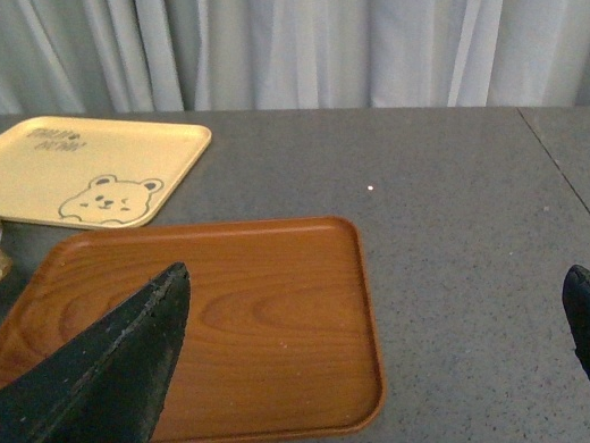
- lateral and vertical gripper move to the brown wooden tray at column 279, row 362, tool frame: left: 54 millimeters; down: 226 millimeters
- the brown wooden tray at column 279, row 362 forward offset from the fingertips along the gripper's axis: 150 millimeters
